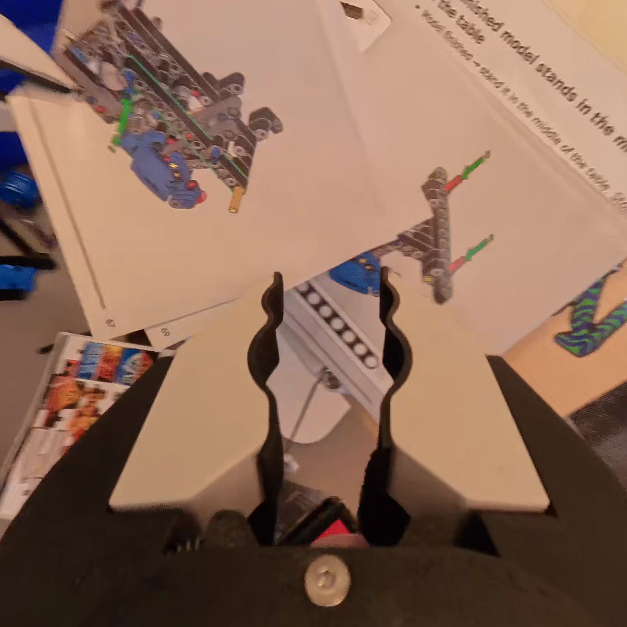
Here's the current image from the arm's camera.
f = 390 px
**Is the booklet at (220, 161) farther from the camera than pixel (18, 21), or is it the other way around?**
Pixel (18, 21)

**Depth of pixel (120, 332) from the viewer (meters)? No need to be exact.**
0.15 m

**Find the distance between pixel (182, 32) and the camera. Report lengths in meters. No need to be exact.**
0.16 m

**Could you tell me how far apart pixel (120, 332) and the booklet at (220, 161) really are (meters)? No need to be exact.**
0.08 m

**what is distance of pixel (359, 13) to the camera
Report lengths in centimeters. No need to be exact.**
17 cm

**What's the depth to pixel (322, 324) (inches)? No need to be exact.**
7 in

